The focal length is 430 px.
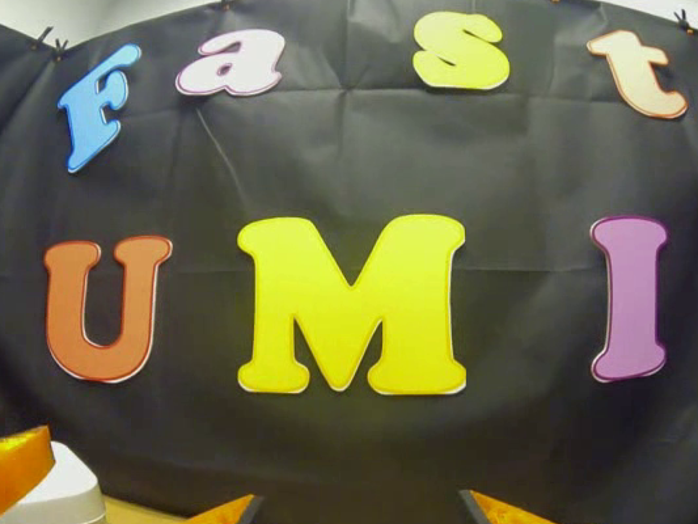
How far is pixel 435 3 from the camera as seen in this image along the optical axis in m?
0.778

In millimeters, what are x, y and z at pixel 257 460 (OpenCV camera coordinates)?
(-156, 365, 605)

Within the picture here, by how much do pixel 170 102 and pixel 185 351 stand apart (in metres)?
0.560

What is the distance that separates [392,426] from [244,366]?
0.832ft

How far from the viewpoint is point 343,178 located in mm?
674

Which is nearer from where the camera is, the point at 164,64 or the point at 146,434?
the point at 146,434

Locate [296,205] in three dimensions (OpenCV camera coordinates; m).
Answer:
(-0.085, -0.106, 0.673)

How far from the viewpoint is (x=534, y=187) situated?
2.088ft

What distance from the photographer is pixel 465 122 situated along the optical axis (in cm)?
68.4

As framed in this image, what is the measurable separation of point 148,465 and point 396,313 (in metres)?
0.551

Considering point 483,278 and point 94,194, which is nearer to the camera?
point 483,278

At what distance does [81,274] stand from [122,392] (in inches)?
10.51

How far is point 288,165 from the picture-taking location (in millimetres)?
692

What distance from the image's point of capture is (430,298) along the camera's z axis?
1.997ft

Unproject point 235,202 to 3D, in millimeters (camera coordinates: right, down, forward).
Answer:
(-193, -118, 689)

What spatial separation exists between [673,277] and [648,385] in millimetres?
220

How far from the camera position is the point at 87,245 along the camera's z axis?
0.701 meters

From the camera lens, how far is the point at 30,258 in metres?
0.712

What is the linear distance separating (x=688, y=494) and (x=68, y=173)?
4.924 feet

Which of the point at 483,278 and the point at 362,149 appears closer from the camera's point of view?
the point at 483,278

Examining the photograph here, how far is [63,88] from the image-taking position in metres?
0.805
